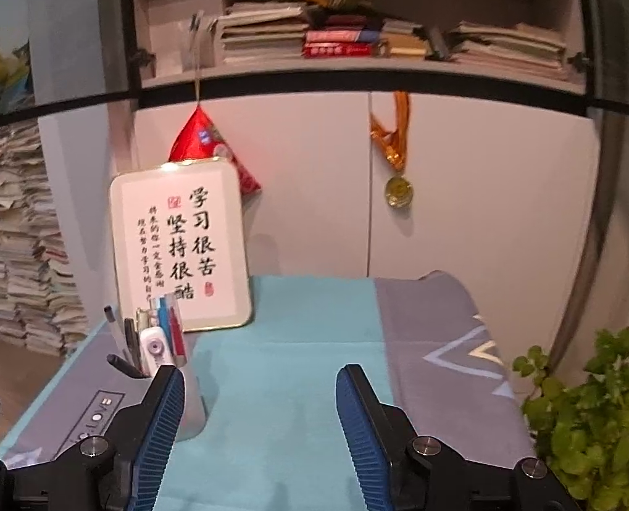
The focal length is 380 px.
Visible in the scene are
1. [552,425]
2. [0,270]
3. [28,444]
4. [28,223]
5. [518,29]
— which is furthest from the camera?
[0,270]

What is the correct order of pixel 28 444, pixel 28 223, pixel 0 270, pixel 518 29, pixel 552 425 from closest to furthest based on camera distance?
pixel 28 444 → pixel 552 425 → pixel 518 29 → pixel 28 223 → pixel 0 270

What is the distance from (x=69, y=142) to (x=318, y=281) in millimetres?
649

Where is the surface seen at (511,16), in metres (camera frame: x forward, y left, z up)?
(0.777, -0.553, 0.639)

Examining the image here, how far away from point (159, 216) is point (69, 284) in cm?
76.0

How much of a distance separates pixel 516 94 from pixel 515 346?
609mm

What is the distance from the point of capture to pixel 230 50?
0.733m

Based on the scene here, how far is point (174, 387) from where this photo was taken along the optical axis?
9.8 centimetres

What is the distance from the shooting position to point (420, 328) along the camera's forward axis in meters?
0.517

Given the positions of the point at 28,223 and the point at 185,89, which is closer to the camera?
the point at 185,89

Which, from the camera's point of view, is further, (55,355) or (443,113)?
(55,355)

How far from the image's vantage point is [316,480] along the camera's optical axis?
0.997 feet

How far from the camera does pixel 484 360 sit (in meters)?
0.447

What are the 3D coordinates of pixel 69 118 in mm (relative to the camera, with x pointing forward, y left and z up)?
(694, 542, 323)

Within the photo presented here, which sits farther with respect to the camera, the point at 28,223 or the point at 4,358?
the point at 4,358

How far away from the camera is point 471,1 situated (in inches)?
30.72

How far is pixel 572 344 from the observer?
33.93 inches

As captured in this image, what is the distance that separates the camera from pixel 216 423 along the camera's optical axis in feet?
1.199

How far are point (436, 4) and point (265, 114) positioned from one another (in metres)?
0.566

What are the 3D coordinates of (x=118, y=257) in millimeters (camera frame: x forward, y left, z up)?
(490, 276, 0)

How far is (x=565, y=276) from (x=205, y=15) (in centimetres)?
103.9

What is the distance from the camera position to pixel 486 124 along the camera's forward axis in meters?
0.680

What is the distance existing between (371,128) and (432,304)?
14.15 inches
